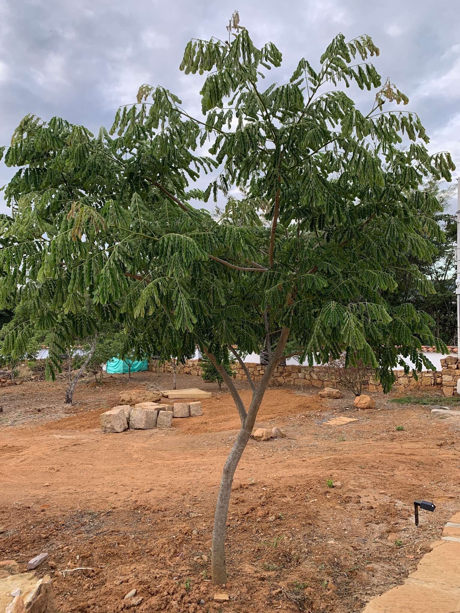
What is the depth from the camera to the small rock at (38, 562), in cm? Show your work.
Opposite edges: (27, 569), (47, 553)
Physical span across the view ~ 27.6 cm
Apparent span = sqrt((47 - 27)**2 + (569 - 553)**2) = 26 px
Focal length ~ 450 px
Depth = focal length * physical span / apparent span = 450 * 27.6 / 26 = 477.7 cm
